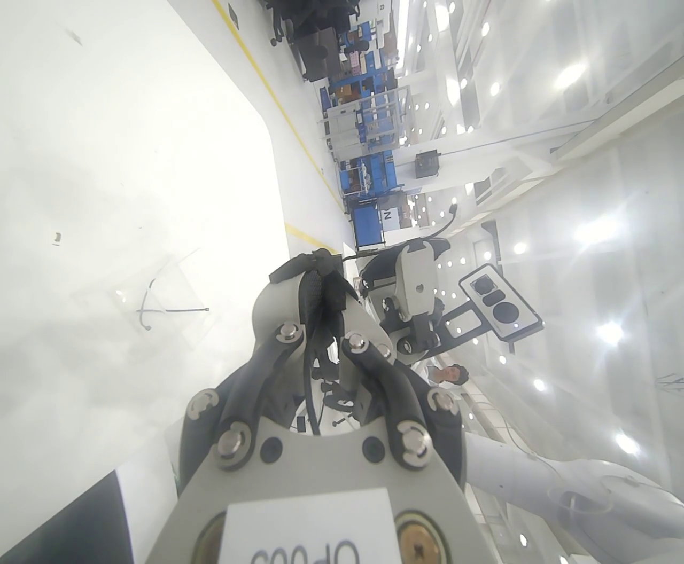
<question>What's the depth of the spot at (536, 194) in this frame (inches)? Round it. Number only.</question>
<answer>181</answer>
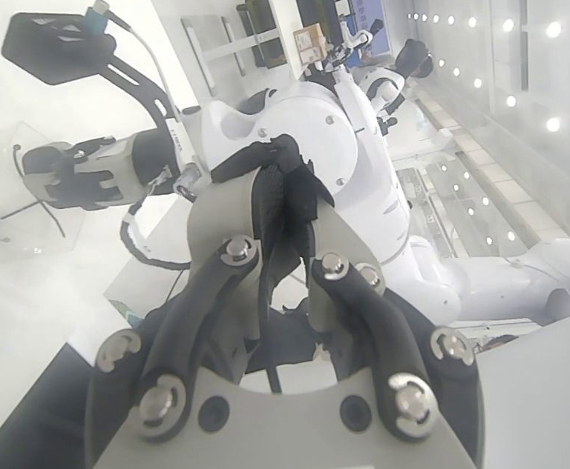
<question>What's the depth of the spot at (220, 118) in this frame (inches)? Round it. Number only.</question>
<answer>9</answer>
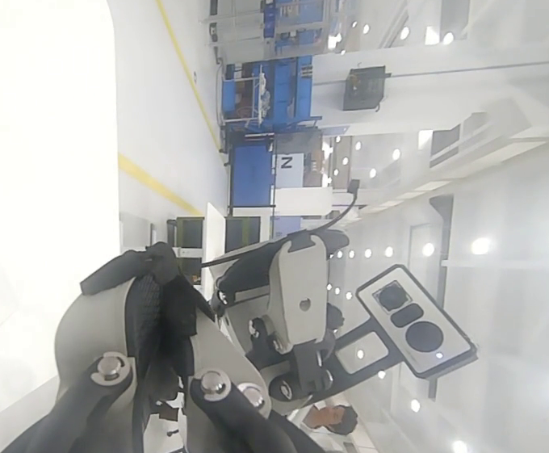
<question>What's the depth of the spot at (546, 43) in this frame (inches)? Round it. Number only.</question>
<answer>202</answer>
